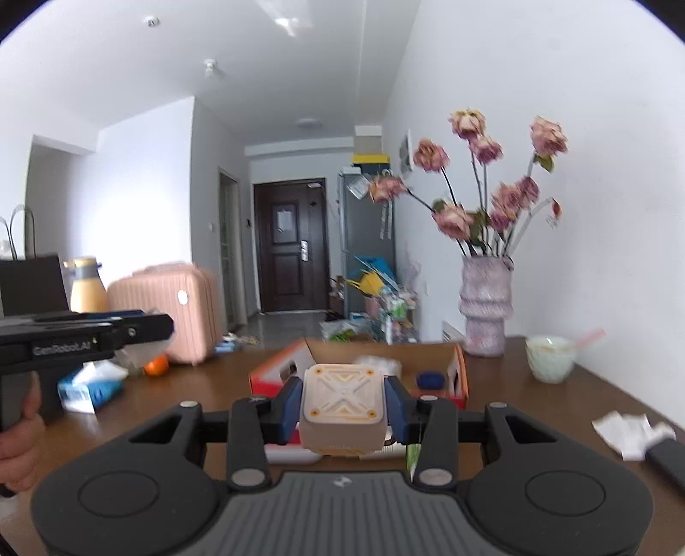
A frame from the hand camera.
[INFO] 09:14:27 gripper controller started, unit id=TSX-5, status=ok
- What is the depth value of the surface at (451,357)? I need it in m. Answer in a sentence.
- In camera coordinates, the surface at (451,357) has a depth of 0.604 m.
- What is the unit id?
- TSX-5
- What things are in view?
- A table with a vase of flowers, a bowl, an open cardboard box, a tissue pack, a pink case and a jug, with a dark door in the background.
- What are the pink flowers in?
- A tall, mottled vase
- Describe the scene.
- A black gripper holds a small pale box-shaped object above a brown table in a white-walled home. Around it are an open red and white box, a vase of faded pink flowers, a bowl and a pink case. A hallway behind leads to a dark door, with a grey fridge-like cabinet and clutter beside it.
